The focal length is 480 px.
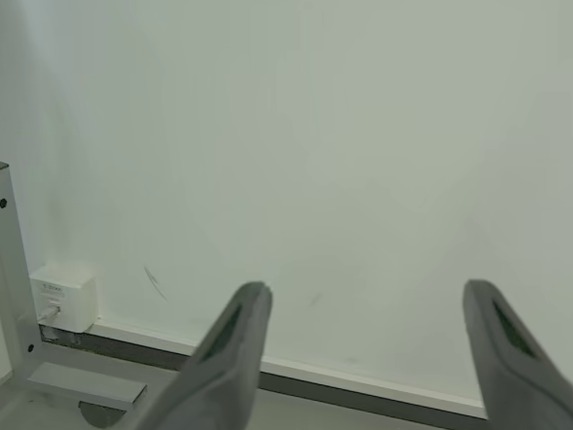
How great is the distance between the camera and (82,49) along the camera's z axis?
2.242ft

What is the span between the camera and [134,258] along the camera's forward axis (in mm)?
793

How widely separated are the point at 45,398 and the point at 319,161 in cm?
57.5

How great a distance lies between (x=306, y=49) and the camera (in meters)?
0.607

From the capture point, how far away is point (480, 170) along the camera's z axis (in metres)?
0.602

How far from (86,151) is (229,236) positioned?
23.8cm

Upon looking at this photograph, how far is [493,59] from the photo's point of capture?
0.552 meters

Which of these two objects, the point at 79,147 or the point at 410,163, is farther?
the point at 79,147

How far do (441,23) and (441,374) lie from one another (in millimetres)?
523

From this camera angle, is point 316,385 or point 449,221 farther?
point 316,385

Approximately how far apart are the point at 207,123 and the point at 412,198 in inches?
11.70

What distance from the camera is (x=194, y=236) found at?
0.749 m

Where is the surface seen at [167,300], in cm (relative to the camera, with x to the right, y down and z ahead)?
(-19.4, 14.2, 81.0)

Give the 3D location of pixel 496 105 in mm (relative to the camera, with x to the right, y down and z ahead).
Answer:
(259, -136, 569)

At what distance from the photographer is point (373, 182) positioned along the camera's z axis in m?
0.645

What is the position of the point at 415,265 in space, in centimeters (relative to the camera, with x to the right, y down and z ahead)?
(18.9, 7.3, 67.3)

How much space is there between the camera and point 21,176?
786 mm

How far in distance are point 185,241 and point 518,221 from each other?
1.610ft

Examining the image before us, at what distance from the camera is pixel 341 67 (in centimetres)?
60.3

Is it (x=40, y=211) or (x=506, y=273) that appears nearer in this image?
(x=506, y=273)

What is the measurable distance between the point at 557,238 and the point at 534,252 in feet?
0.117
